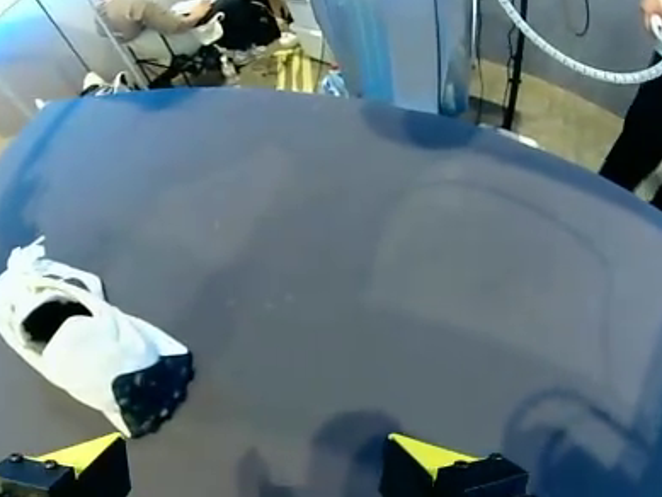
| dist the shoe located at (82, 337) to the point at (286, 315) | 0.16m |
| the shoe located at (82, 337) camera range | 0.17m |
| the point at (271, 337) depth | 0.28m |
